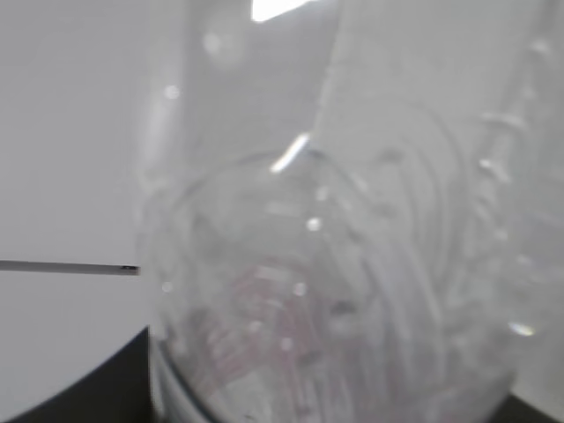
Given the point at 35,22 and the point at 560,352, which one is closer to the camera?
the point at 560,352

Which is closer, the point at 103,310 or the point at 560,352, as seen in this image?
the point at 560,352

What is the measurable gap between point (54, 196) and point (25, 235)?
39 millimetres

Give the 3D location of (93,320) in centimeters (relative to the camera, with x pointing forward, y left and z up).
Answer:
(37.2, 16.0, -10.5)

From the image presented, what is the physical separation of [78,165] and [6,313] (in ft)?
0.438

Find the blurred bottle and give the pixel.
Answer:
[352, 264]

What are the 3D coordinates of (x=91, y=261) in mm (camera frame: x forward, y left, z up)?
(365, 160, -54)

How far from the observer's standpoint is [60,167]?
356 millimetres

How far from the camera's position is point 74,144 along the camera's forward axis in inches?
14.14

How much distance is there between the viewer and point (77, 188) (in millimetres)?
362

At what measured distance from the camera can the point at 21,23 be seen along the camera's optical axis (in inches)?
13.79

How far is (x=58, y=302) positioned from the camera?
1.194 feet

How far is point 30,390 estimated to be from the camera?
0.362 m

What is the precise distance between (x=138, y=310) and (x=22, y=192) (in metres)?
0.136

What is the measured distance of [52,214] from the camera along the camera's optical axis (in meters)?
0.357

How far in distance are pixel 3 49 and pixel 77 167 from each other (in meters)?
0.108

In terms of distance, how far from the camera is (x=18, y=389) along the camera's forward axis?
0.360m
